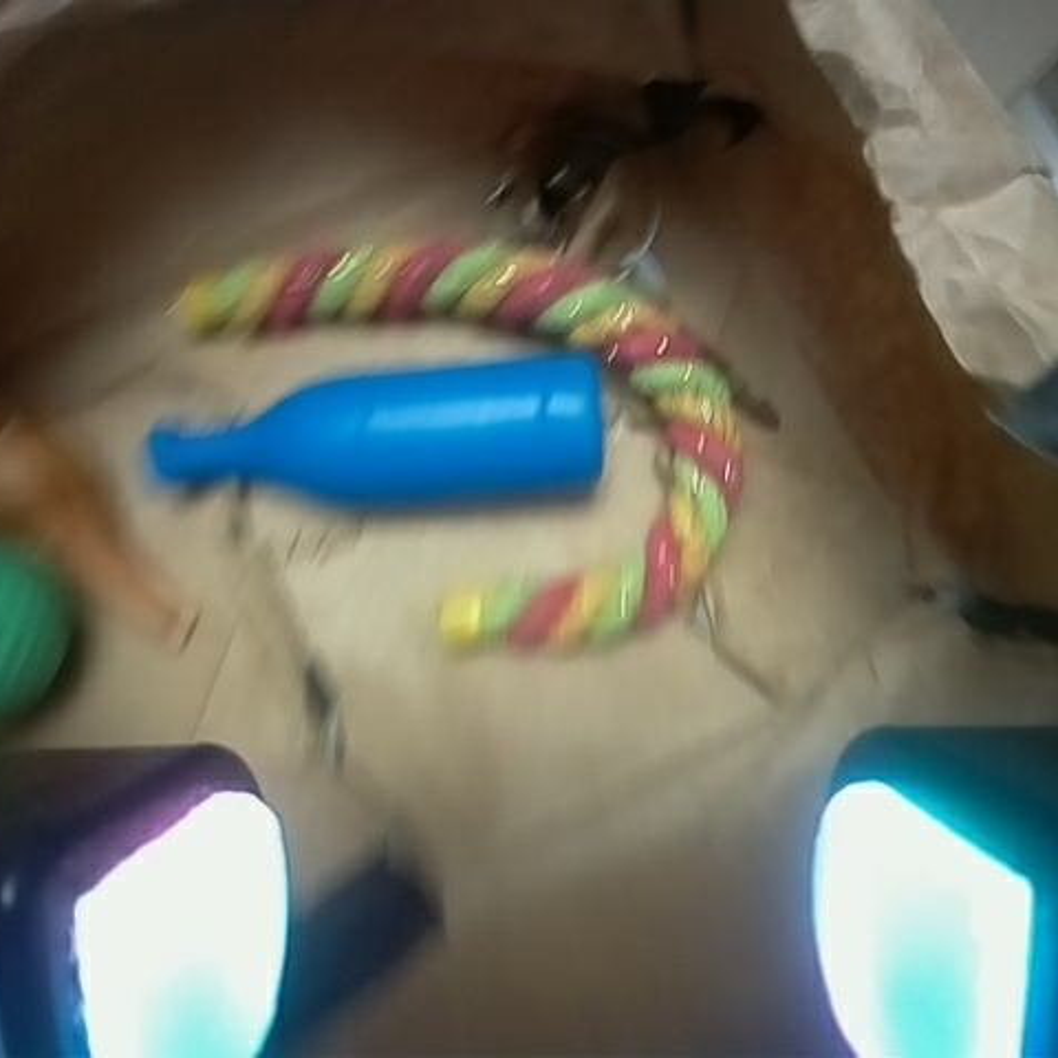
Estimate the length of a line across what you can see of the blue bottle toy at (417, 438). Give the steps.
Actual span ≈ 11.6 cm
Edge pixels: (152, 466), (603, 419)
Span in the image = √((603 − 152)² + (466 − 419)²) = 453 px
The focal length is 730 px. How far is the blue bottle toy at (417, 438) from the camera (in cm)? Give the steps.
Distance from the camera = focal length × actual span ÷ span in the image = 730 × 11.6 ÷ 453 = 18.7 cm
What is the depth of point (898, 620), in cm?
18.9
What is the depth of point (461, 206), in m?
0.20
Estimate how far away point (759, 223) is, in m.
0.19
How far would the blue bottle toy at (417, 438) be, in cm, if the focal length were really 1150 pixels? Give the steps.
Distance from the camera = focal length × actual span ÷ span in the image = 1150 × 11.6 ÷ 453 = 29.4 cm
